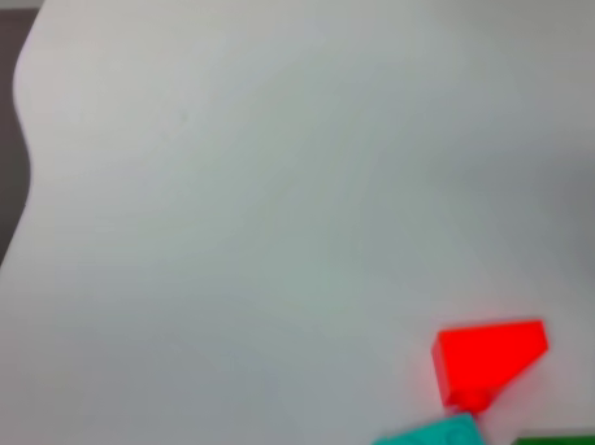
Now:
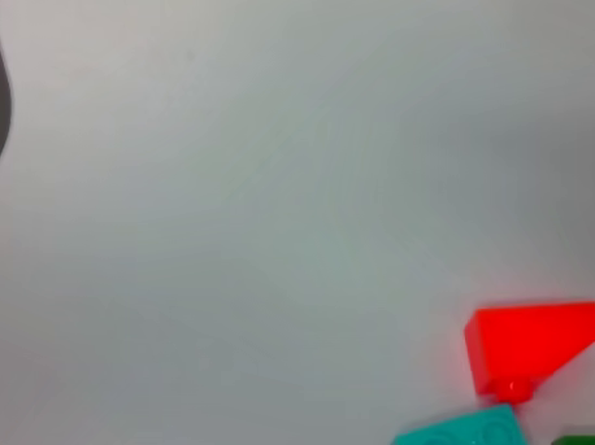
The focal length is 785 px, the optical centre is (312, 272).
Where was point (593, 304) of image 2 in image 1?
[539, 323]
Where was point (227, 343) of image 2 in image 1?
[224, 368]
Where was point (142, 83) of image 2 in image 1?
[143, 144]
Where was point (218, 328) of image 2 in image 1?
[215, 356]
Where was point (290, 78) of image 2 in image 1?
[273, 134]
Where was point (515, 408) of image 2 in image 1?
[475, 415]
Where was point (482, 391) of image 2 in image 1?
[447, 402]
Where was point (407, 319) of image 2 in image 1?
[380, 342]
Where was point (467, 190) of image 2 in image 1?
[431, 226]
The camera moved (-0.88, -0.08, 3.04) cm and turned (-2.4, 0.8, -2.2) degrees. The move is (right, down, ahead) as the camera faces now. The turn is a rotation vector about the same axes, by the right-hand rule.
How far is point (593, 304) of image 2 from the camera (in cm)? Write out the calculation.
Same point in image 1: (539, 323)
Lens distortion: small
Without the rotation = (539, 323) rotated by (2.4, -0.8, 2.2) degrees = (525, 298)
Disparity in x = 525 - 593 = -68 px
Pixels from centre = 525 - 312 = 213 px
Depth = (focal length * move right - pixels from centre * move ahead) / disparity = (785 * (-0.88) - 213 * 3.04) / (-68) = (-690.8 - 647.52) / (-68) = -1338.32 / (-68) = 19.7 cm
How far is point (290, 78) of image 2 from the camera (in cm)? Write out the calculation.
Same point in image 1: (273, 134)
Lens distortion: small
Without the rotation = (273, 134) rotated by (2.4, -0.8, 2.2) degrees = (268, 98)
Disparity in x = 268 - 290 = -22 px
Pixels from centre = 268 - 312 = -44 px
Depth = (focal length * move right - pixels from centre * move ahead) / disparity = (785 * (-0.88) - (-44) * 3.04) / (-22) = (-690.8 - (-133.76)) / (-22) = -557.04 / (-22) = 25.3 cm
